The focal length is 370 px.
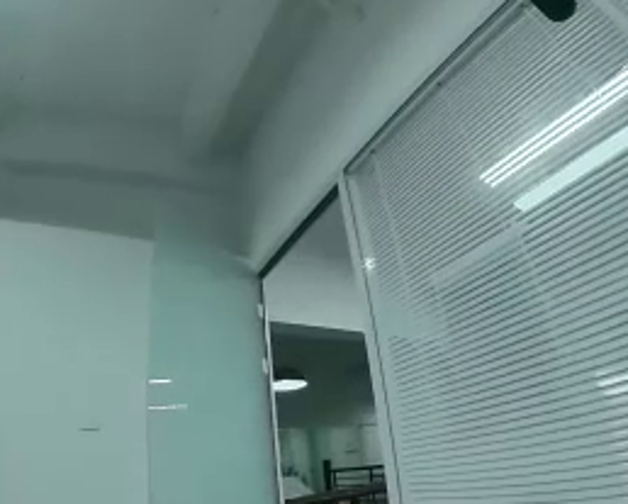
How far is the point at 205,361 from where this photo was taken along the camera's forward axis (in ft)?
4.760

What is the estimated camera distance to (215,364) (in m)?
1.514

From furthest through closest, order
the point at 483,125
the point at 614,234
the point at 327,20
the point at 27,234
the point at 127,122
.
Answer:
the point at 127,122 > the point at 327,20 > the point at 27,234 > the point at 483,125 > the point at 614,234

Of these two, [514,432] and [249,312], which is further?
[249,312]

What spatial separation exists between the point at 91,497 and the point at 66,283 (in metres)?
1.065

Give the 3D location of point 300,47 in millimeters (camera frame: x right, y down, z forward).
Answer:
(-67, -1214, 2131)

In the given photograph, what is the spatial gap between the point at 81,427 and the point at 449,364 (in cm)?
156.2

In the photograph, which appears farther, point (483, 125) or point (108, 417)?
point (108, 417)

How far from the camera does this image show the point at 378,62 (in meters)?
1.509

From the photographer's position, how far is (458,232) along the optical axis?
108.6cm

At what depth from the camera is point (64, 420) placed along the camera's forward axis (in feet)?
4.343

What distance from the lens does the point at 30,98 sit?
197.9 cm

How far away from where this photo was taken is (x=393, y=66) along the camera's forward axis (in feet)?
4.648

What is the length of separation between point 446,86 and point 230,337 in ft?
4.534

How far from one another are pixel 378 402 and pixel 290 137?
151.4 cm

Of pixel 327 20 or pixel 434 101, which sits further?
pixel 327 20

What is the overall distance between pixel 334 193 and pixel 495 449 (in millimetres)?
1209

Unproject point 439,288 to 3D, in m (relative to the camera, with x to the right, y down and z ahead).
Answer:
(0.381, 0.102, 1.095)

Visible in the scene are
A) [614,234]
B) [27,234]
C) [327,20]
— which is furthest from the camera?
[327,20]

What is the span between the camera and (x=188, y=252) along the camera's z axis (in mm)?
1600

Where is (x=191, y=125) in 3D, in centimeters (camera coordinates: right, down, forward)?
(-80.4, -87.1, 241.3)

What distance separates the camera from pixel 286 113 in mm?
2222

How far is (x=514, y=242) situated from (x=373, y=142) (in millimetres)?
735
